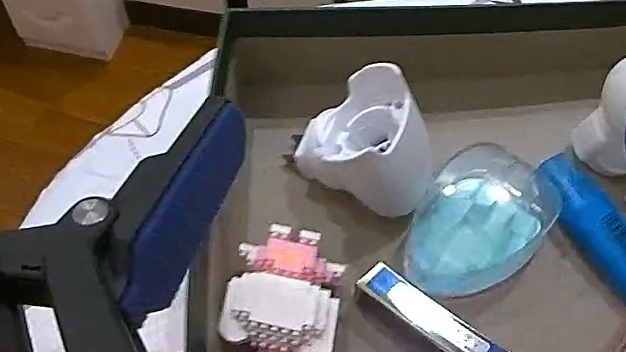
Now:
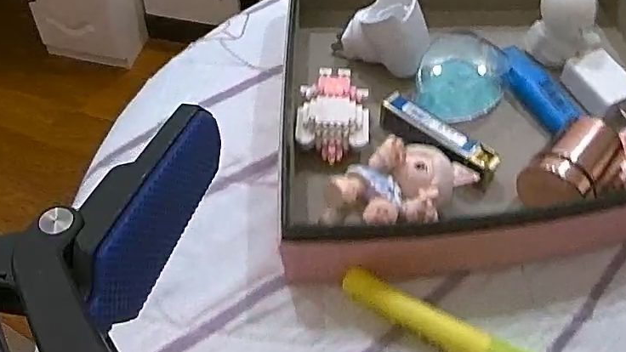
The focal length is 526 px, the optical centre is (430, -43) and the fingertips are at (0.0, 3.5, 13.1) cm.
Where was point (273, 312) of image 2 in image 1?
out of view
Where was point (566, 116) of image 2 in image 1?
out of view
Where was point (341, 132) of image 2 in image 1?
[289, 338]
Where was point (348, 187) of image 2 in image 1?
out of view
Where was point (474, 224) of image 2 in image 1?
out of view
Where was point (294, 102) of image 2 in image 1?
[224, 267]
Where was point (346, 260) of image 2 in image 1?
out of view
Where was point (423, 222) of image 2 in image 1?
out of view
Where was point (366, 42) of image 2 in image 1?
[330, 172]
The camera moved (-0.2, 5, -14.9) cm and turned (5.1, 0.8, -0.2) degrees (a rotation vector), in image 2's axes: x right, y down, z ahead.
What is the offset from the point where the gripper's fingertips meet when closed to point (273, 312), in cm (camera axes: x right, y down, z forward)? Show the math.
Same point in image 1: out of view, so can't triangulate
Depth: about 20.0 cm
Right of the camera: about -7.5 cm
Down from the camera: about 16.9 cm
From the fingertips = (right, down, depth) - fingertips = (-7.5, 16.9, 20.0) - (0.0, 3.5, 13.1) = (-7.5, 13.4, 6.9) cm
Between the fingers? no
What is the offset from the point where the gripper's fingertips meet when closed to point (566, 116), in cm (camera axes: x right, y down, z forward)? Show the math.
Same point in image 1: out of view, so can't triangulate
Depth: about 32.3 cm
Right of the camera: about 8.9 cm
Down from the camera: about 10.3 cm
From the fingertips = (right, down, depth) - fingertips = (8.9, 10.3, 32.3) - (0.0, 3.5, 13.1) = (8.9, 6.8, 19.2) cm
Between the fingers? no
